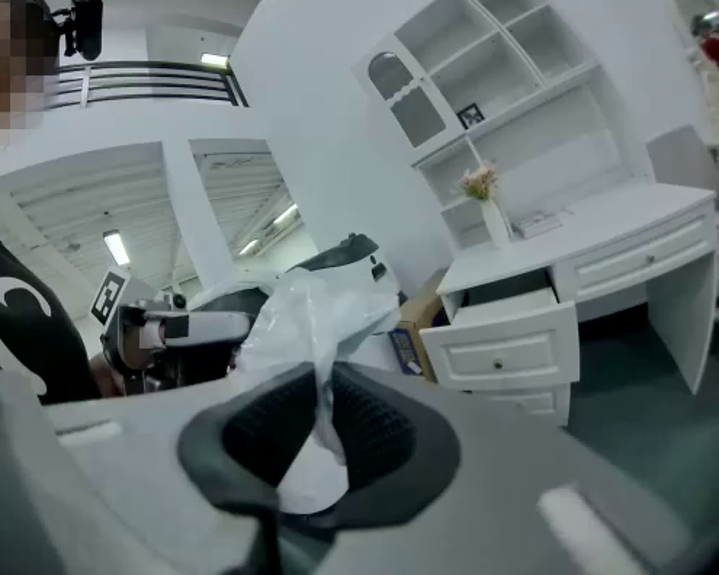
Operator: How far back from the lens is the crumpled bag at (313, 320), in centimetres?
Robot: 12.0 cm.
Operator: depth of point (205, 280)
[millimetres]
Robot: 1260 mm.
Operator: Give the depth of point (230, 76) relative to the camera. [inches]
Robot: 65.9 in.
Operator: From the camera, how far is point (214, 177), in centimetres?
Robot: 220.5 cm.
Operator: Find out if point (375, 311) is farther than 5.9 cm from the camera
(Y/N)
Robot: Y.
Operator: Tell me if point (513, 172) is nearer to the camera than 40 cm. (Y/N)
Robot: N.
